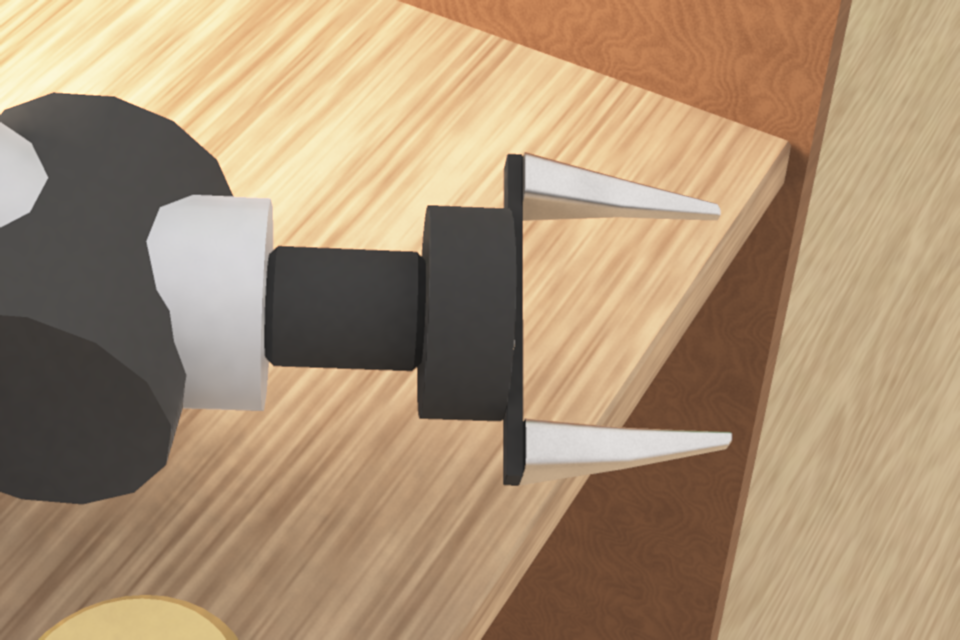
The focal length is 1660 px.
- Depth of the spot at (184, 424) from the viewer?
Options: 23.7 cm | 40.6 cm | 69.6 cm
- 69.6 cm
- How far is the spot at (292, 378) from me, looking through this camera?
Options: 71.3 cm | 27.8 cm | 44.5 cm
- 71.3 cm
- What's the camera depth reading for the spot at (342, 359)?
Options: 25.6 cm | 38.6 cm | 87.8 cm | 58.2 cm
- 58.2 cm
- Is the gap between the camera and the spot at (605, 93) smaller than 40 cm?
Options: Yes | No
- No
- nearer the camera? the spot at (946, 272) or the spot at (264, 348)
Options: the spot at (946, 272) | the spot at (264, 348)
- the spot at (264, 348)
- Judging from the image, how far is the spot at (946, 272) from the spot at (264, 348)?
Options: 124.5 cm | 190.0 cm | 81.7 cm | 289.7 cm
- 124.5 cm
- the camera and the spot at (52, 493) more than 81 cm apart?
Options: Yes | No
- No
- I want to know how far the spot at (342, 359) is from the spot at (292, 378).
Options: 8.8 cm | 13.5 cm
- 13.5 cm
